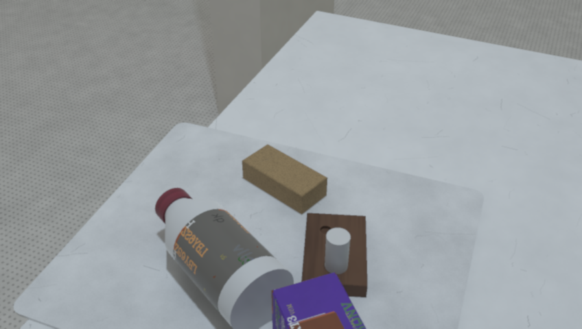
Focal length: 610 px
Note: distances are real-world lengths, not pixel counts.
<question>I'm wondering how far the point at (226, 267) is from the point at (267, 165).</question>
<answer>15.1 centimeters</answer>
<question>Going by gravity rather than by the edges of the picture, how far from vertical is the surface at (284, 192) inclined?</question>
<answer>0°</answer>
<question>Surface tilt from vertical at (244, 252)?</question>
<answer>84°</answer>
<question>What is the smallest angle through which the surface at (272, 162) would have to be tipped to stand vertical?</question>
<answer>90°</answer>
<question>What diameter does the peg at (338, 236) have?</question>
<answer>1.8 centimeters</answer>
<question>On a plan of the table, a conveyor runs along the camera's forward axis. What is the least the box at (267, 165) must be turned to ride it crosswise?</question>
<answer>42°</answer>
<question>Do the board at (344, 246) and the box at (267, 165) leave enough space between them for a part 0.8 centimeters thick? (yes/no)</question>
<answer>yes</answer>
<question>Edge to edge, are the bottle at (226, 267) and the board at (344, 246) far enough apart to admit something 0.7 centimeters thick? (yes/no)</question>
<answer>yes</answer>
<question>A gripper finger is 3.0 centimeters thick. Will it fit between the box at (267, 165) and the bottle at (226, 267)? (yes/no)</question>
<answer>yes</answer>
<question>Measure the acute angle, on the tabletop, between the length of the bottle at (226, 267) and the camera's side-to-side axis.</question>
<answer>52°</answer>
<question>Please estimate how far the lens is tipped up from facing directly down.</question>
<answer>51°</answer>
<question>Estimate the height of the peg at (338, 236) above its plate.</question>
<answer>3.2 centimeters</answer>
